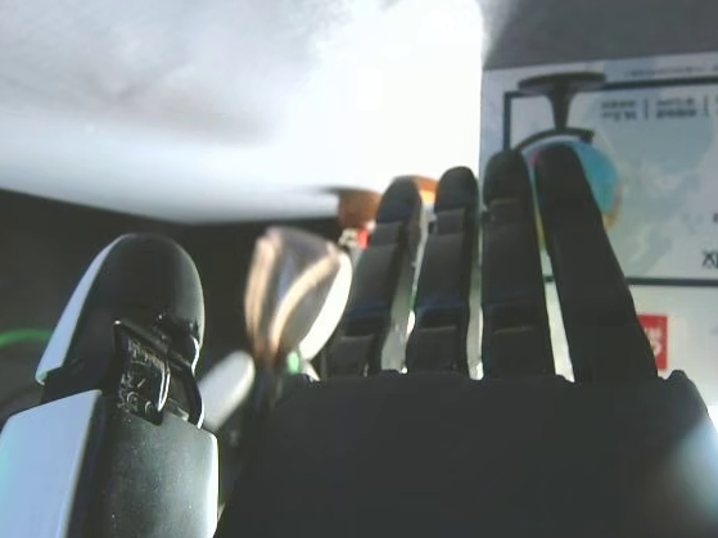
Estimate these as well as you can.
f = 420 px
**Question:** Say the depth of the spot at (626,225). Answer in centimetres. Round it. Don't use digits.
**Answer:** nineteen centimetres

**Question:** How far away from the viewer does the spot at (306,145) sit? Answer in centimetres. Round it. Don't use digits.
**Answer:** thirty-five centimetres

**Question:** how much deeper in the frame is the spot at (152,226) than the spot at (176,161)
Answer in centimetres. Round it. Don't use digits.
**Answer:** forty-seven centimetres

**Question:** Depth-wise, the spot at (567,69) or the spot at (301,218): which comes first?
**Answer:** the spot at (567,69)

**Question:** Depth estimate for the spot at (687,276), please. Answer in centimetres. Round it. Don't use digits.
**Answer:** eighteen centimetres

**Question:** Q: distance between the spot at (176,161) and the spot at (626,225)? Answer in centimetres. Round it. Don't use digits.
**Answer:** forty-one centimetres

